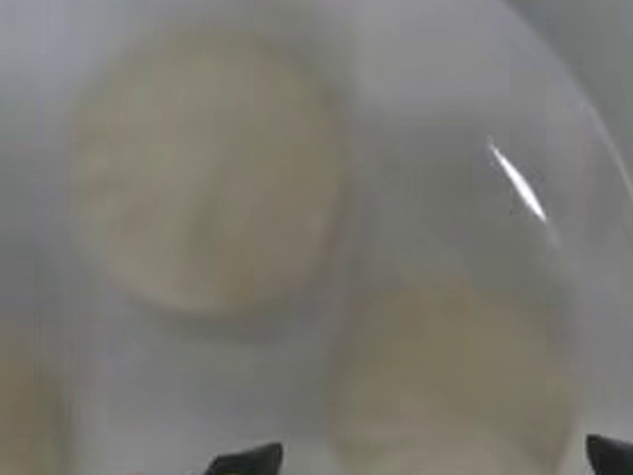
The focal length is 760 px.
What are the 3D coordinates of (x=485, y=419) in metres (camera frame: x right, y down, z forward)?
(0.056, 0.060, 0.241)

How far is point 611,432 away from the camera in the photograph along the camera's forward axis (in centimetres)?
24.0

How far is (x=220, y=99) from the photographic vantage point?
0.766 feet

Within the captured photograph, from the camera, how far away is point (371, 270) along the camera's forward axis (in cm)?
24.0

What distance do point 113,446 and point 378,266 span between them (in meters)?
0.10

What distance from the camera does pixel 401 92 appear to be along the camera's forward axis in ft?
0.78

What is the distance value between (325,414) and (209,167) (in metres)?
0.08

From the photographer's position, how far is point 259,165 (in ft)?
0.77

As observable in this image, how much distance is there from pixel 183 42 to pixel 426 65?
73mm

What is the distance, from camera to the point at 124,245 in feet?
0.75

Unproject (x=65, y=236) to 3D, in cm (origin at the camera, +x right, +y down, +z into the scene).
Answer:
(-7.1, 0.0, 22.7)

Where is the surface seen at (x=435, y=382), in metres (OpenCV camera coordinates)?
(0.039, 0.047, 0.241)

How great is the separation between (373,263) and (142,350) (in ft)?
0.24

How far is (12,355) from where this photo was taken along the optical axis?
223mm

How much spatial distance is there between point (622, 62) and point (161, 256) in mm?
173

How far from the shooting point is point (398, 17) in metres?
0.23

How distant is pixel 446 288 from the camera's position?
0.792 ft

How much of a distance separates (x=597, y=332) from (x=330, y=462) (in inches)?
3.81
